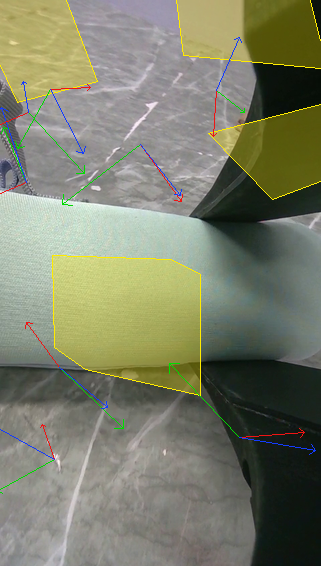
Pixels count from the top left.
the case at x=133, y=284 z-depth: 104 mm
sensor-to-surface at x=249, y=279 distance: 116 mm
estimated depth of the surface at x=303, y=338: 123 mm
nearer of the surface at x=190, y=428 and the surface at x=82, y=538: The surface at x=82, y=538
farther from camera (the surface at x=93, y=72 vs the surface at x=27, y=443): The surface at x=93, y=72
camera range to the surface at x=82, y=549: 106 mm
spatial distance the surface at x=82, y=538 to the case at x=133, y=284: 97 mm
